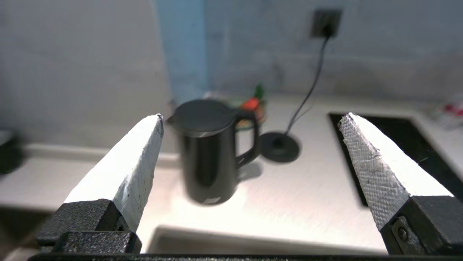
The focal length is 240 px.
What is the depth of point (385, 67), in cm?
85.5
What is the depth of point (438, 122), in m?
0.84
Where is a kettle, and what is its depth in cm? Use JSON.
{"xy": [209, 152], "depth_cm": 47.5}
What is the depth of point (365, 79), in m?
0.89
